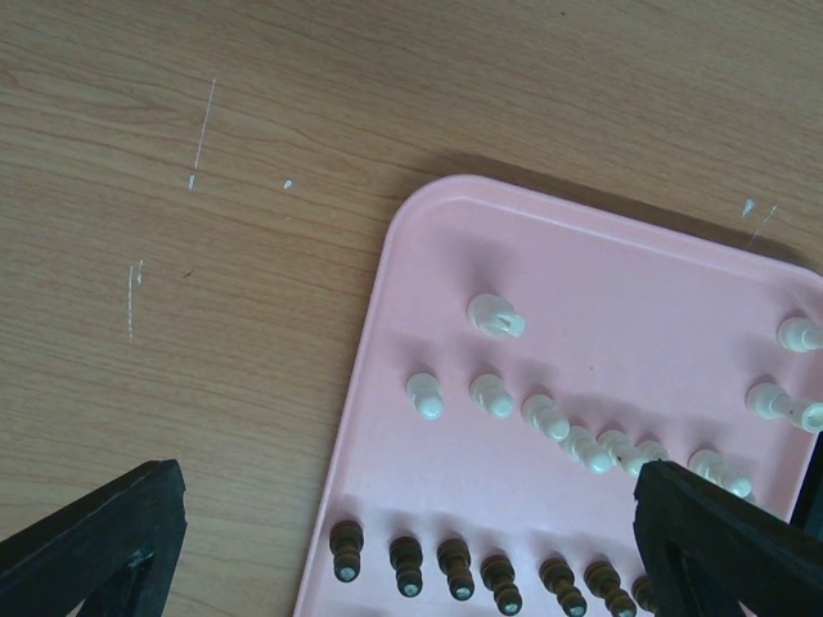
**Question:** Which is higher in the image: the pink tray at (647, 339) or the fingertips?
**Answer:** the pink tray at (647, 339)

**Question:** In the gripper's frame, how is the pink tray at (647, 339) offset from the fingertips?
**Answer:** right 112 millimetres, then down 40 millimetres, then forward 137 millimetres

